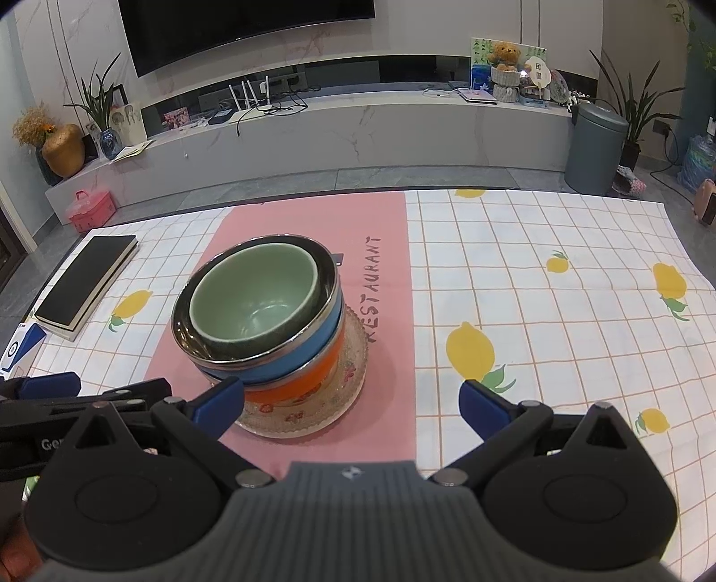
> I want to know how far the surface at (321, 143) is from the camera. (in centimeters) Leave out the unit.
137.1
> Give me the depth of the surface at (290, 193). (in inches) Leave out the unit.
53.9
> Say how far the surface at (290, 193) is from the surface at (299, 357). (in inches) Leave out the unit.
50.6
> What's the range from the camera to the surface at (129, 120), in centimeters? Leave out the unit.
139.4
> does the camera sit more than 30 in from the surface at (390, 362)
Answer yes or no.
No
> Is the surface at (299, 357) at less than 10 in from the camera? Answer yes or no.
Yes
